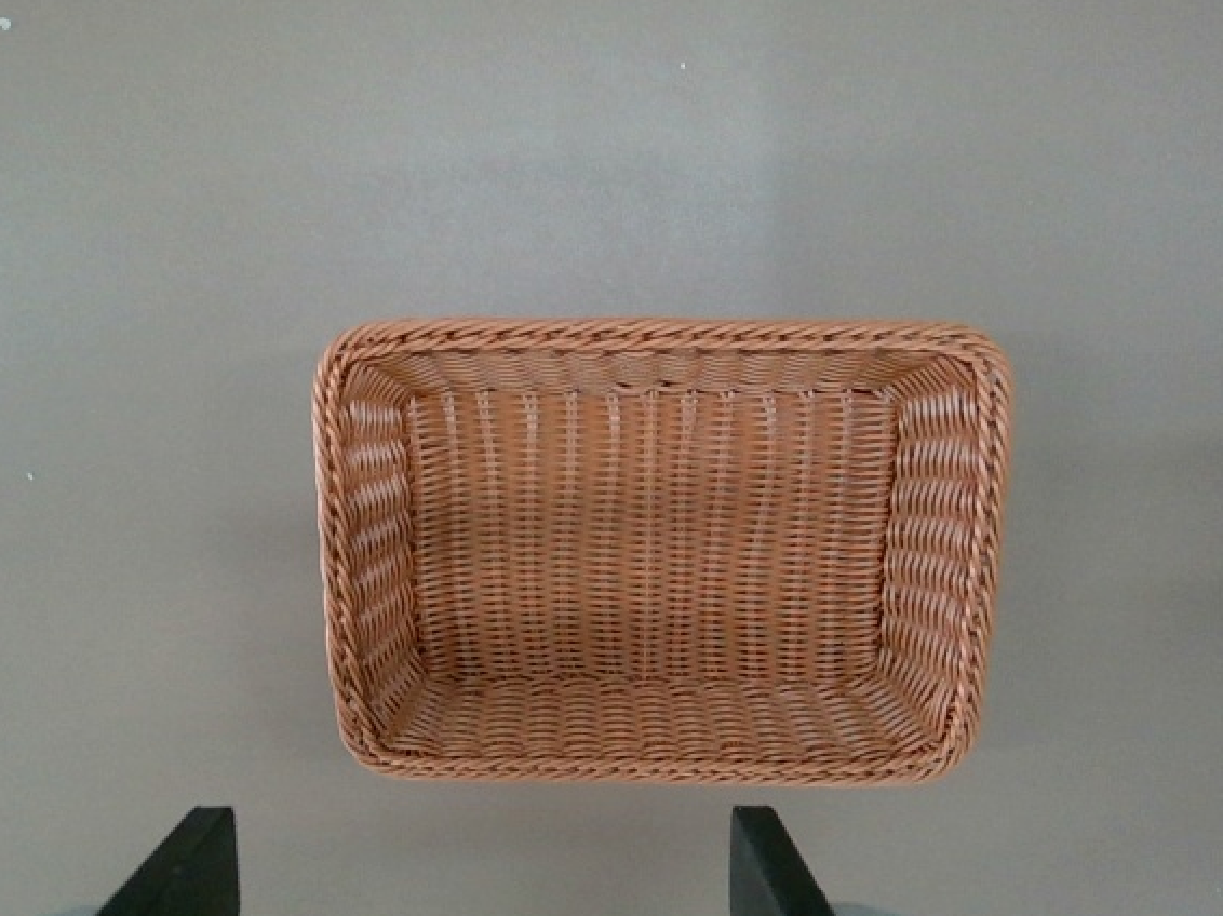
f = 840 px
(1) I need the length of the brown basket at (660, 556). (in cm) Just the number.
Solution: 33.9
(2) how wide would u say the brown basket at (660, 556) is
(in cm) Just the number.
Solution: 23.8
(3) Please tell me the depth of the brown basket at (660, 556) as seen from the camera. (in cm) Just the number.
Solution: 48.2
